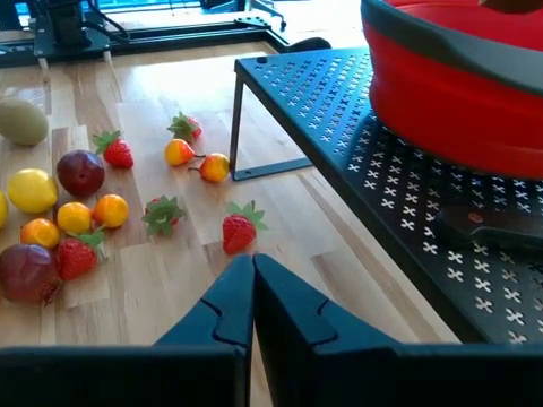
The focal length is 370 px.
To drag the strawberry at x=243, y=224 away from the lemon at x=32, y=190, should I pull it rightward in the picture?
Yes.
The arm nudges the lemon directly toward the strawberry at x=243, y=224. In which image direction does the lemon move, left or right?
Right.
